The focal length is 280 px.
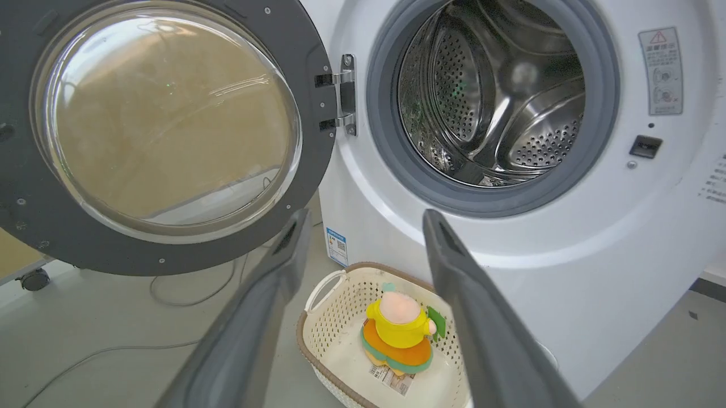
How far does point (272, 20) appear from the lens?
36.9cm

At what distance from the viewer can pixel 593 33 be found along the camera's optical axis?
267 millimetres

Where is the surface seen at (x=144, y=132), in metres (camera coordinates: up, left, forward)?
(0.084, 0.260, 0.324)

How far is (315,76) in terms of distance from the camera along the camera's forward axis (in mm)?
440

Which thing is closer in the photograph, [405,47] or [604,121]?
[604,121]

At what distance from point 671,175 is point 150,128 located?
579 millimetres

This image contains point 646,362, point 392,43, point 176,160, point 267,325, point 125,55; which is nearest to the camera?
point 267,325

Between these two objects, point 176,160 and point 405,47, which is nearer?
point 176,160

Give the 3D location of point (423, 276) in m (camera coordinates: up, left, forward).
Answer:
(-0.150, -0.125, 0.563)

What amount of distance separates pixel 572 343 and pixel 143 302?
37.47 inches

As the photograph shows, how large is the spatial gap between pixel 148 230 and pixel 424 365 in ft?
1.712

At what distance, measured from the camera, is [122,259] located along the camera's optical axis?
0.380m

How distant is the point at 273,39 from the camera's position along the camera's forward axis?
1.251ft

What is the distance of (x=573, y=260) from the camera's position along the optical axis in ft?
1.193

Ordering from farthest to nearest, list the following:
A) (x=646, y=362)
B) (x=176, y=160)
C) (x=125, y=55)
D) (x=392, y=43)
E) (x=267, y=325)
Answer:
1. (x=646, y=362)
2. (x=392, y=43)
3. (x=176, y=160)
4. (x=125, y=55)
5. (x=267, y=325)

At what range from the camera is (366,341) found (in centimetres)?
56.7

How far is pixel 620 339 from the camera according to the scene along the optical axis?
1.198 feet

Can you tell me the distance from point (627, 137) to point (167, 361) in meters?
0.870

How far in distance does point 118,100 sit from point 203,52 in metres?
0.109

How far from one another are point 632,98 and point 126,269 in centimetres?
65.7

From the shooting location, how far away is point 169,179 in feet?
1.176

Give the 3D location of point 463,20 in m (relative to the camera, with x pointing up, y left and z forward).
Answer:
(0.447, -0.247, 0.670)
